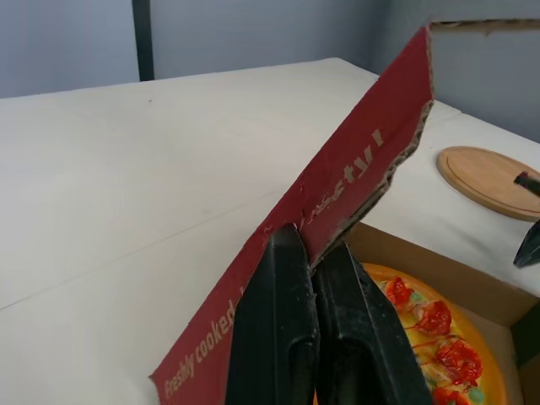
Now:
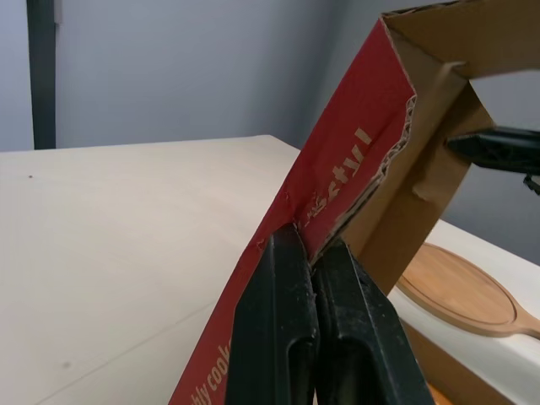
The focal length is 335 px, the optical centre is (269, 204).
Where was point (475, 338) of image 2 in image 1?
[516, 222]
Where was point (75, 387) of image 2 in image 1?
[215, 225]
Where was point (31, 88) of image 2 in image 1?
[130, 29]
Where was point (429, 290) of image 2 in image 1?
[478, 185]
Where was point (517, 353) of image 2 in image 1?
out of view
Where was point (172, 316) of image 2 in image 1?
[268, 192]
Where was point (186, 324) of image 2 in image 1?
[278, 197]
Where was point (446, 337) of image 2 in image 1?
[488, 219]
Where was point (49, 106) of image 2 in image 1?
[144, 45]
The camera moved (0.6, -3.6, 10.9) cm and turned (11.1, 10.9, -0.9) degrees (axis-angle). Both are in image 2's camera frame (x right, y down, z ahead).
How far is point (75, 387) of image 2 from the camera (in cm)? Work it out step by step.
In image 1: (215, 225)
Lens distortion: small
Corrected for the turn = (215, 225) rotated by (-11.1, -10.9, 0.9) degrees = (143, 293)
Parallax in y = 293 - 387 = -94 px
Pixels from centre = 293 - 204 = 89 px
Depth = (focal length * move down - pixels from centre * move ahead) / parallax = (335 * (-3.6) - 89 * 10.9) / (-94) = (-1206 - 970.1) / (-94) = -2176.1 / (-94) = 23.1 cm
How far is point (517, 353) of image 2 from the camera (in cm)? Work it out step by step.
In image 1: out of view, so can't triangulate
Depth: about 38.2 cm
